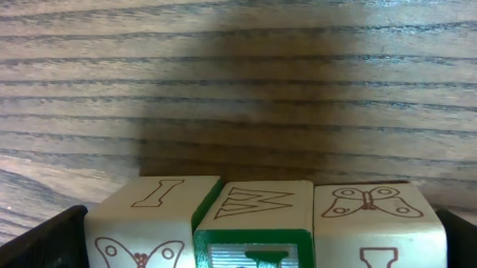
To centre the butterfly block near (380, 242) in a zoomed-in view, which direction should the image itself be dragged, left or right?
left
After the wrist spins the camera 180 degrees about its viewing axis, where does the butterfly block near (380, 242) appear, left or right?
left
